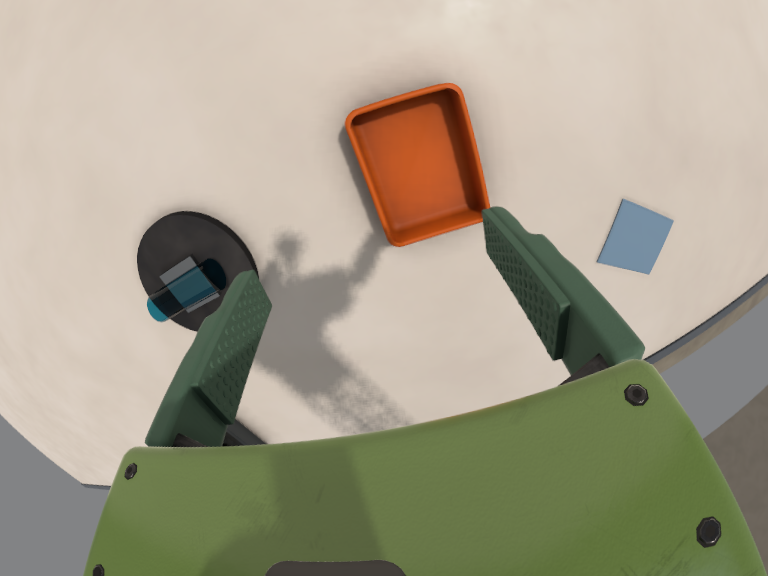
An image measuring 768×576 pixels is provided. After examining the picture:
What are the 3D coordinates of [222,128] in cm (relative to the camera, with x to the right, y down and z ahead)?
(-15.2, -15.0, 26.2)

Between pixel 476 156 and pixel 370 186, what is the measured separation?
3.72 inches

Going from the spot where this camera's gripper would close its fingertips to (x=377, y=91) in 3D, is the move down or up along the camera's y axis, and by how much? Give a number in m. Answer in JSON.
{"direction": "up", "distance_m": 0.160}

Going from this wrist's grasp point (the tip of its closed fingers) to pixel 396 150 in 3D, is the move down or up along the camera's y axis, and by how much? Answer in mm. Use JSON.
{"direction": "up", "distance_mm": 112}

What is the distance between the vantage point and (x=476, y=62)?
0.794 feet

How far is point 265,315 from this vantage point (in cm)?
14.5

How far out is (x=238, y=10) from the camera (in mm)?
201

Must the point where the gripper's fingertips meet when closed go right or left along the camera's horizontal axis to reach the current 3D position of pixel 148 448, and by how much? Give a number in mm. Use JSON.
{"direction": "left", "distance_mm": 45}

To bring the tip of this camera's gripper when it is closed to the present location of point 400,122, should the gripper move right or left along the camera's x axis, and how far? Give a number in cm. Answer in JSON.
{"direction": "right", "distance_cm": 2.1}

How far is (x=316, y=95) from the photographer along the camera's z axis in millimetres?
255

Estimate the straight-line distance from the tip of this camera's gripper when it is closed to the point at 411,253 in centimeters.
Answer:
20.6

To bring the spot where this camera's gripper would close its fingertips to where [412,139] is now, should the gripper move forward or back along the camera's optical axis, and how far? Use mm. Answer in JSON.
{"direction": "forward", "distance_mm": 132}

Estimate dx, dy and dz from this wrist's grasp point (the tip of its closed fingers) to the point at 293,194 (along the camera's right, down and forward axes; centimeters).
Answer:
(-8.1, -7.8, 15.9)

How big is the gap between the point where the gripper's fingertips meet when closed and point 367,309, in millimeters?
242

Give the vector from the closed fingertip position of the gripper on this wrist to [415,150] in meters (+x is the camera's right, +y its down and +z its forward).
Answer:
(0.035, -0.113, 0.138)

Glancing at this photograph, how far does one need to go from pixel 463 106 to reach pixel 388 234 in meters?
0.131

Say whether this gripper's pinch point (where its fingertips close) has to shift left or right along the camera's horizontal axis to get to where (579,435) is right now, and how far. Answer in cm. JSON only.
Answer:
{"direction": "right", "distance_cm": 3.4}

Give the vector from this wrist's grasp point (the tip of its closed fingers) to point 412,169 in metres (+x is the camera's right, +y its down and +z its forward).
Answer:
(0.033, -0.098, 0.148)

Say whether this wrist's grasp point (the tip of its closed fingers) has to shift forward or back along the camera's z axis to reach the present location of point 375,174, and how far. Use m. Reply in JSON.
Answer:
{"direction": "forward", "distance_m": 0.148}

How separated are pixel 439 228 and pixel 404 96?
12.3 centimetres
